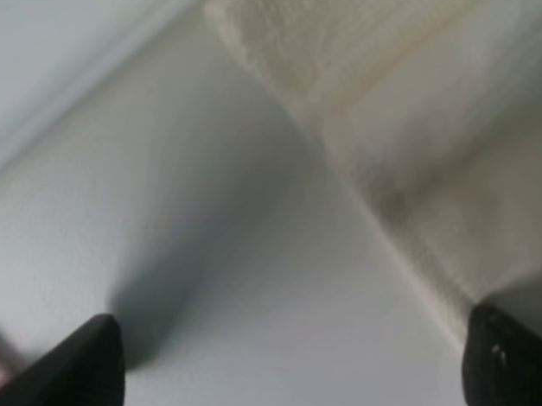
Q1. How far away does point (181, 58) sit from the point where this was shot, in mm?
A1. 99

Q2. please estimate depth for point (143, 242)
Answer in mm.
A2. 112

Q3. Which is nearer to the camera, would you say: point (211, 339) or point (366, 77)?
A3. point (366, 77)

